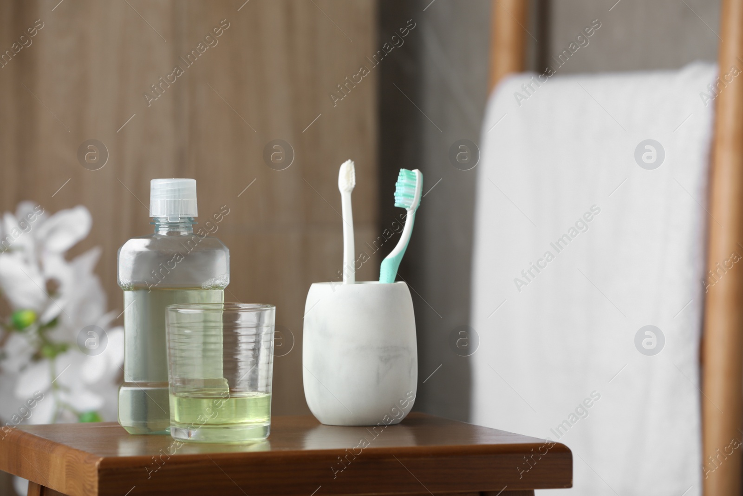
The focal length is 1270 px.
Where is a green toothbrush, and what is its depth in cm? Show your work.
Position in the image: (410, 204)
Edges: (389, 282), (416, 168)
Span in pixels = sqrt((416 - 389)^2 + (282 - 168)^2) = 117 px
Physical span: about 8.7 cm
Distance from the camera = focal length * physical span / span in pixels = 1270 * 8.7 / 117 = 94.4 cm
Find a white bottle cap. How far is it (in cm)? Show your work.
Position in the image: (172, 198)
Edges: (149, 198), (195, 198)
Span in pixels = 195 - 149 = 46 px
Physical span: about 3.2 cm
Distance from the camera = focal length * physical span / span in pixels = 1270 * 3.2 / 46 = 88.3 cm
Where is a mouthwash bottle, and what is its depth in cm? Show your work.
Position in the image: (158, 288)
Edges: (133, 433), (187, 179)
Span in pixels = sqrt((187 - 133)^2 + (433 - 179)^2) = 260 px
Physical span: about 18.4 cm
Distance from the camera = focal length * physical span / span in pixels = 1270 * 18.4 / 260 = 89.9 cm
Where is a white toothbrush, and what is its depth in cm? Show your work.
Position in the image: (347, 218)
Edges: (347, 160), (350, 283)
Span in pixels = sqrt((350 - 347)^2 + (283 - 160)^2) = 123 px
Physical span: about 9.3 cm
Distance from the camera = focal length * physical span / span in pixels = 1270 * 9.3 / 123 = 96.0 cm
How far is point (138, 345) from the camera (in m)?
0.899
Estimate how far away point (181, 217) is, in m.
0.901
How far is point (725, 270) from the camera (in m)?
1.200
